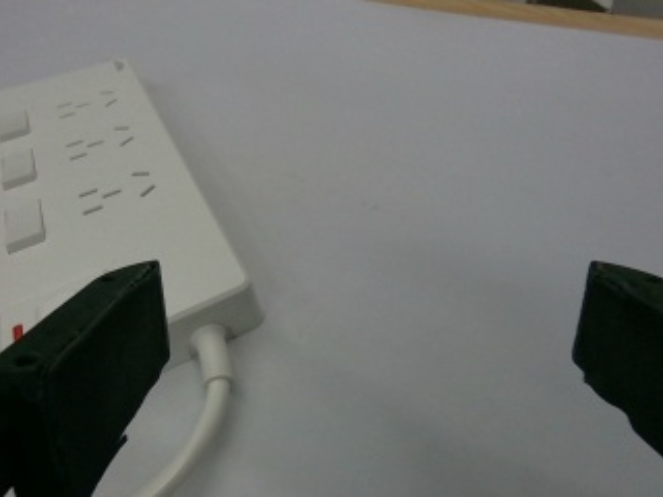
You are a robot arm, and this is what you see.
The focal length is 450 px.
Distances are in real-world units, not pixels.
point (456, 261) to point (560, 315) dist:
1.7 in
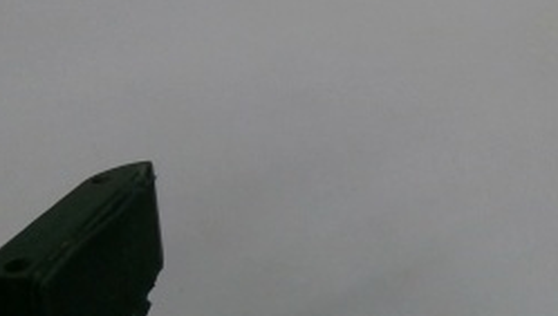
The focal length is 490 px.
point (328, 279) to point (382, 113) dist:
3.5 in
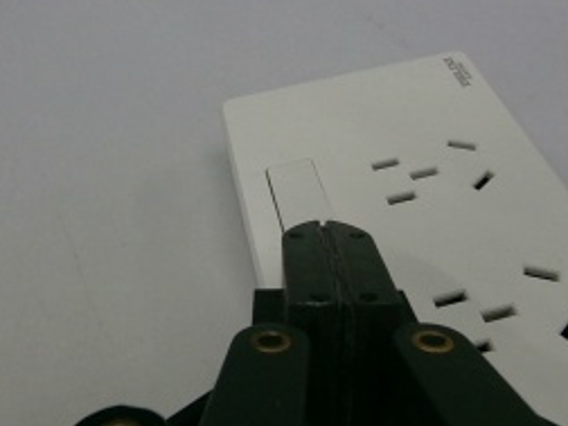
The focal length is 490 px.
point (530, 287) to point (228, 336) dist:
3.1 in
